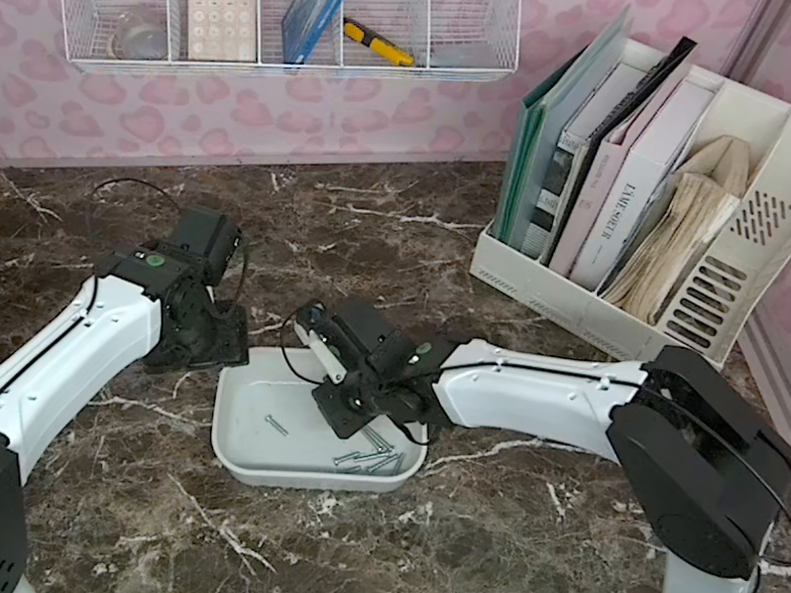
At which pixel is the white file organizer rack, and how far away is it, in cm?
(730, 236), 106.2 cm
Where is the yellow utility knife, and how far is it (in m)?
(354, 31), 1.006 m
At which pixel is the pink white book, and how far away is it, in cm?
(650, 139), 88.9 cm
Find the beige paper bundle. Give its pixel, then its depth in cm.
(704, 197), 88.2 cm
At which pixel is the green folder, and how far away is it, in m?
(545, 113), 0.845 m
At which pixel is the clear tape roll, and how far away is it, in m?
(133, 41), 0.956 m
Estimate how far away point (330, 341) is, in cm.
74.9
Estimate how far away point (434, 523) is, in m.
0.864
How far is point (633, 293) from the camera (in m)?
0.932
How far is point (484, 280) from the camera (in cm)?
107.3
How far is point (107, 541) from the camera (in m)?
0.855
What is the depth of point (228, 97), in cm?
118.5
